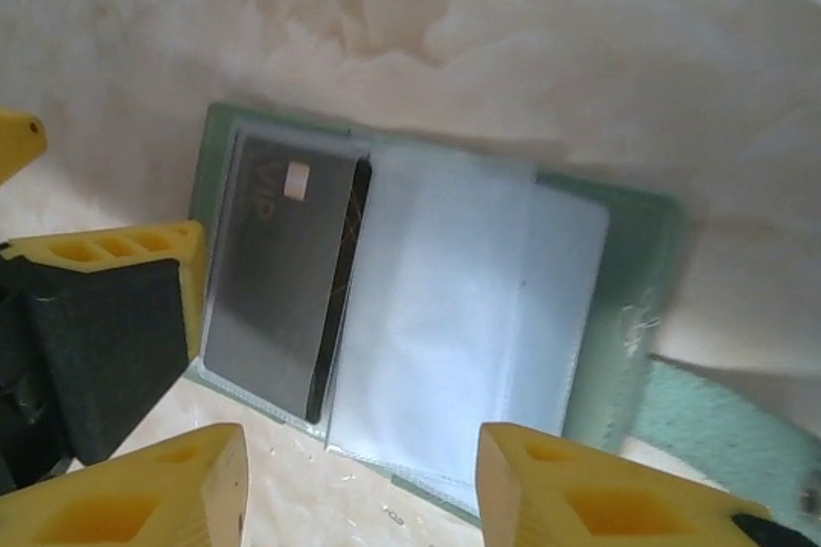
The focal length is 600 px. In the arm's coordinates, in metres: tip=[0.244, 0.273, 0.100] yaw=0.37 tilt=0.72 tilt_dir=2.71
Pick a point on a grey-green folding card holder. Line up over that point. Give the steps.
Grey-green folding card holder: pixel (626, 393)
Going straight down, the gripper lands at: (523, 362)
Error right in the image ≈ 0.027 m
Error up in the image ≈ -0.006 m
Image right, in the arm's axes = (cos(yaw), sin(yaw)) = (cos(0.37), sin(0.37)) = (0.932, 0.362)
Image up, in the arm's axes = (-sin(yaw), cos(yaw)) = (-0.362, 0.932)
Move = error right · image right + error up · image up = 0.027 · (0.932, 0.362) + (-0.006) · (-0.362, 0.932) = (0.027, 0.004) m
New position = tip + move = (0.244, 0.273) + (0.027, 0.004) = (0.271, 0.277) m
Distance to move = √(0.027² + 0.004²) = 0.027 m
Lined up before moving (within 0.02 m)? 0.027 ≥ 0.02, so no
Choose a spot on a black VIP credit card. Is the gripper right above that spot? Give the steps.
Black VIP credit card: pixel (294, 197)
Going straight down, the gripper lands at: (523, 362)
Error right in the image ≈ -0.071 m
Error up in the image ≈ 0.049 m
Image right, in the arm's axes = (cos(yaw), sin(yaw)) = (cos(0.37), sin(0.37)) = (0.932, 0.362)
Image up, in the arm's axes = (-sin(yaw), cos(yaw)) = (-0.362, 0.932)
Move = error right · image right + error up · image up = -0.071 · (0.932, 0.362) + 0.049 · (-0.362, 0.932) = (-0.084, 0.020) m
New position = tip + move = (0.244, 0.273) + (-0.084, 0.020) = (0.160, 0.293) m
Distance to move = √((-0.084)² + 0.020²) = 0.086 m
Lined up (within 0.02 m)? 0.086 ≥ 0.02, so no
